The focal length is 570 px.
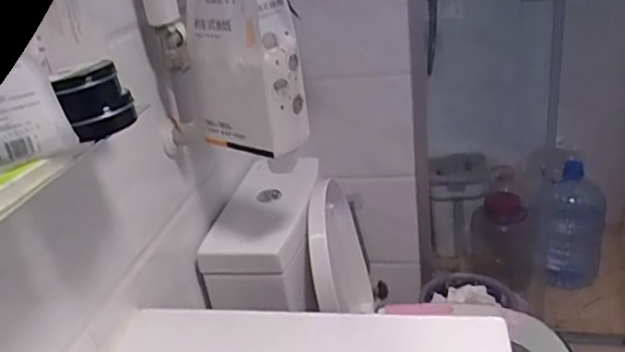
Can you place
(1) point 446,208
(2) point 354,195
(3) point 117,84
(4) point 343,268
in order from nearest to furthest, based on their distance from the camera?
(3) point 117,84, (4) point 343,268, (2) point 354,195, (1) point 446,208

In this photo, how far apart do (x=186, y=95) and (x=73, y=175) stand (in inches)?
11.29

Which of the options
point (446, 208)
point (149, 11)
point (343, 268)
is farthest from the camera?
point (446, 208)

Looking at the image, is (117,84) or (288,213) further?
(288,213)

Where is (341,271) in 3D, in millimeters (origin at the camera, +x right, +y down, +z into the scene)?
(71, 232, 1388)

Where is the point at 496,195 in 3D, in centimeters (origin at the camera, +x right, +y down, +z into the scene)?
(71.4, 7.7, 222.0)

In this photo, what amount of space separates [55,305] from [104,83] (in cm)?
28.2

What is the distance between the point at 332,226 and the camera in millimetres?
1325

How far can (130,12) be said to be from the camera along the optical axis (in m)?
0.845

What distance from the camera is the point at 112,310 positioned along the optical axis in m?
0.785

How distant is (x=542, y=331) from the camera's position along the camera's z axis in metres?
1.268

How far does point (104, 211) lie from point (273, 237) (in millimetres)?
318

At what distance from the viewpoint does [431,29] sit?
189.2cm

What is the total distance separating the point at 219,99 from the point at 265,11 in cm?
16.4

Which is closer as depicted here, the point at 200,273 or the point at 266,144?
the point at 266,144

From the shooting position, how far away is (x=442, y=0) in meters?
2.031

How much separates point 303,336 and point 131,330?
250 mm

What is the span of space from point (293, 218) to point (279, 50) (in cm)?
32.5

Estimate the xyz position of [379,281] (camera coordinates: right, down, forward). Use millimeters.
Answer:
(215, 340, 1842)

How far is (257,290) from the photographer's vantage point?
3.318 ft

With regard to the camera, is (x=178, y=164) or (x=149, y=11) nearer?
(x=149, y=11)

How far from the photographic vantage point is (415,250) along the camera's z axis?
176.8 centimetres

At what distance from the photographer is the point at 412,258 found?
1785mm
